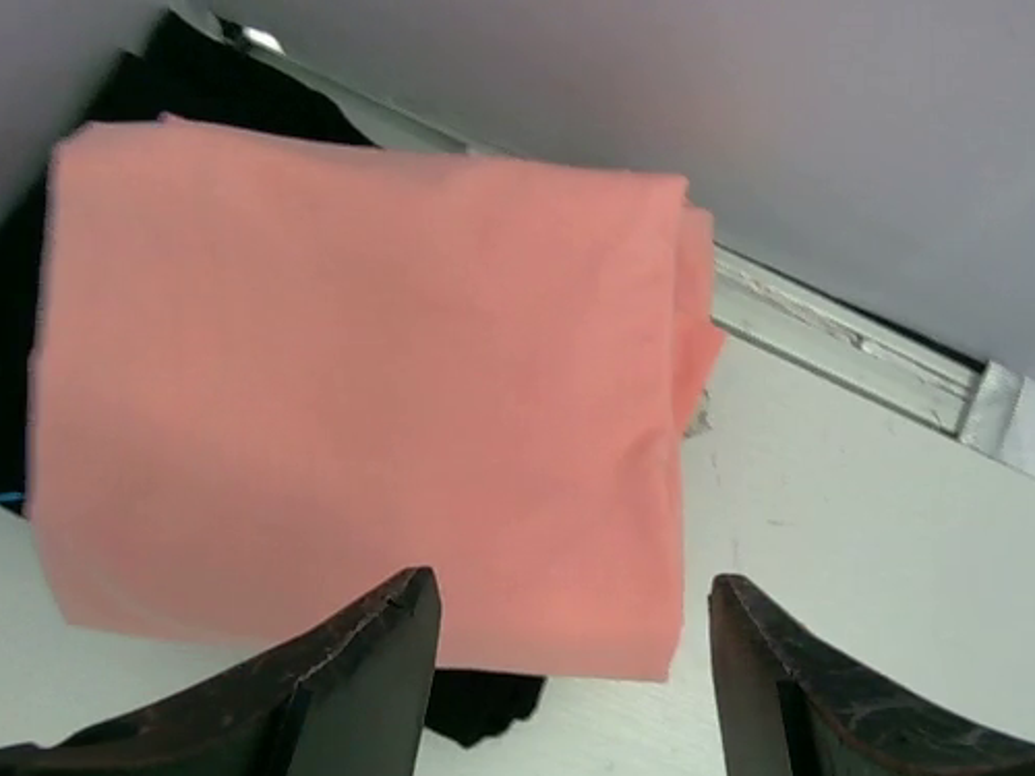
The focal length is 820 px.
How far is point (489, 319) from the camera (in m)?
0.32
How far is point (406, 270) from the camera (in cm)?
32.5
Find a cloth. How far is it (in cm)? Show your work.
Position in the image: (332, 367)
Edge pixels: (36, 365), (682, 432)
Span in pixels = √((682 − 36)² + (432 − 365)²) = 649 px
Real span ≈ 23.5 cm
Depth = focal length × real span / span in pixels = 820 × 23.5 / 649 = 29.7 cm
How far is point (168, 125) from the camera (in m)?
0.31
